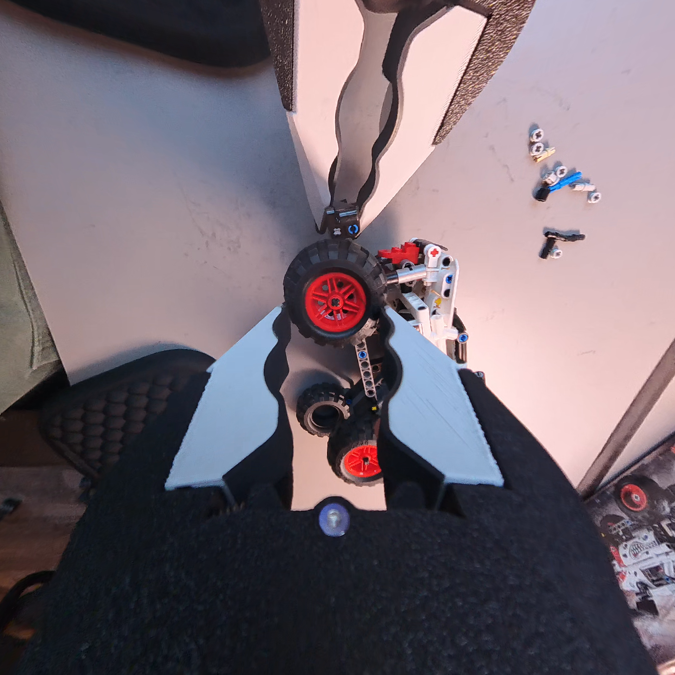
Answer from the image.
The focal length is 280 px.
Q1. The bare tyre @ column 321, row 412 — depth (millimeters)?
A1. 285 millimeters.

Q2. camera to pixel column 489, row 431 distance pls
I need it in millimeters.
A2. 73 millimeters.

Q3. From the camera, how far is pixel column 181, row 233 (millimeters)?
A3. 211 millimeters.

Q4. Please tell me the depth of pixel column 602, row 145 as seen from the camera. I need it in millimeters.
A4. 207 millimeters.

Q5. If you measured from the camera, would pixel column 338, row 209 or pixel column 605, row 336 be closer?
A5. Pixel column 338, row 209.

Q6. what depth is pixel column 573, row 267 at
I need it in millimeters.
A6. 246 millimeters.

